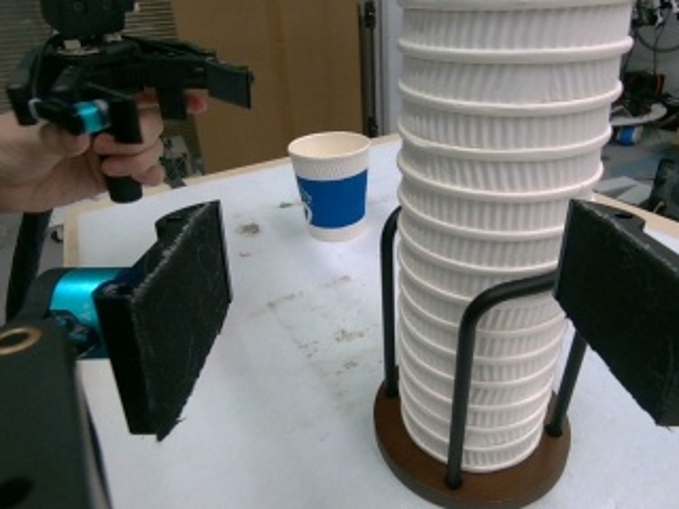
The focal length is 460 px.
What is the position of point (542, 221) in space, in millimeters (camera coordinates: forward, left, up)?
(158, -71, 11)

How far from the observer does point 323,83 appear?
2.145 meters

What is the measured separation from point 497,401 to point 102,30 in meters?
0.310

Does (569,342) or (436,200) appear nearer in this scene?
(436,200)

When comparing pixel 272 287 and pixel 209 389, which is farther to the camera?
pixel 272 287

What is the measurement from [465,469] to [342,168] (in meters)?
0.283

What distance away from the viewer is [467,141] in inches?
5.91

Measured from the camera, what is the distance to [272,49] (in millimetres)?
1945

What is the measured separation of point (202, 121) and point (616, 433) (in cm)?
192.6

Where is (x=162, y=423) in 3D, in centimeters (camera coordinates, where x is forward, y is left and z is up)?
(7.7, 2.9, -2.8)

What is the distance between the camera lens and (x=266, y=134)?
207.7 centimetres

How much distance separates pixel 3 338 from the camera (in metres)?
0.065

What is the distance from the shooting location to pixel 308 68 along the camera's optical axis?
2.074m

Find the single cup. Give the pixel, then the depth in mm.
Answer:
(332, 185), 435 mm

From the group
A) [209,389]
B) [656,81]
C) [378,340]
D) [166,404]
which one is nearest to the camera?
[166,404]

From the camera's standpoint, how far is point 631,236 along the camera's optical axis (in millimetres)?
81

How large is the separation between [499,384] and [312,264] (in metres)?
0.259

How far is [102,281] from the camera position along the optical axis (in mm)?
81
